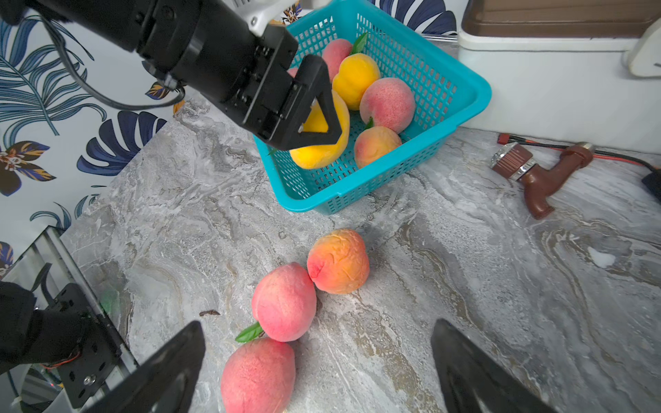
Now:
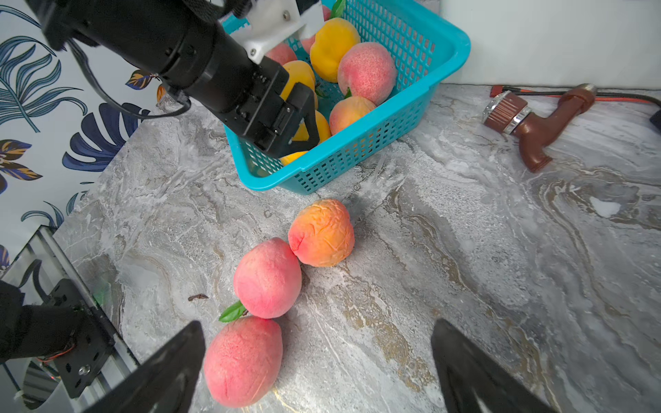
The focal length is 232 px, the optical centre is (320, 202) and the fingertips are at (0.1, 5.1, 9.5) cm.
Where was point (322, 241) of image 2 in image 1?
[341, 271]
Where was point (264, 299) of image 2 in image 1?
[284, 324]
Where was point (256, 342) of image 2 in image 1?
[274, 366]
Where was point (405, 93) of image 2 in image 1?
[432, 131]
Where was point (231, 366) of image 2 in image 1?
[249, 388]
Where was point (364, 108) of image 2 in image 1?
[389, 138]
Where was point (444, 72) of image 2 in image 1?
[467, 115]
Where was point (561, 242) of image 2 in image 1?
[561, 287]
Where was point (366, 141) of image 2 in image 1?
[389, 173]
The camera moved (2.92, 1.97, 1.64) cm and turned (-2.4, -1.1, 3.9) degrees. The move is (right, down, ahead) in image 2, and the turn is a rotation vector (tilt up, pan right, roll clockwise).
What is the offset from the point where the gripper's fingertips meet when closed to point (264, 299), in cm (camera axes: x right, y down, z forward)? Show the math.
Match in image 1: (284, 324)
Lens distortion: small
Corrected for the turn = (284, 324) rotated by (2.4, 1.1, -3.9) degrees = (297, 314)
Disparity in x = 297 - 264 = 33 px
Pixels from centre = 297 - 320 = -23 px
Depth = (focal length * move right - pixels from centre * move ahead) / disparity = (232 * 2.92 - (-23) * 1.64) / 33 = (677.44 - (-37.72)) / 33 = 715.16 / 33 = 21.7 cm
Right of the camera ≈ -5.2 cm
Down from the camera ≈ 8.5 cm
Offset = (right, down, depth) - fingertips = (-5.2, 8.5, 21.7) - (0.1, 5.1, 9.5) = (-5.3, 3.4, 12.2) cm
Between the fingers? no
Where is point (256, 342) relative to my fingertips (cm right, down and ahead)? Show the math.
Match in image 1: (274, 366)
Lens distortion: small
Corrected for the turn = (274, 366) rotated by (2.4, 1.1, -3.9) degrees = (290, 354)
Disparity in x = 290 - 256 = 34 px
Pixels from centre = 290 - 320 = -30 px
Depth = (focal length * move right - pixels from centre * move ahead) / disparity = (232 * 2.92 - (-30) * 1.64) / 34 = (677.44 - (-49.2)) / 34 = 726.64 / 34 = 21.4 cm
Right of the camera ≈ -5.9 cm
Down from the camera ≈ 12.2 cm
Offset = (right, down, depth) - fingertips = (-5.9, 12.2, 21.4) - (0.1, 5.1, 9.5) = (-6.0, 7.1, 11.9) cm
Between the fingers? no
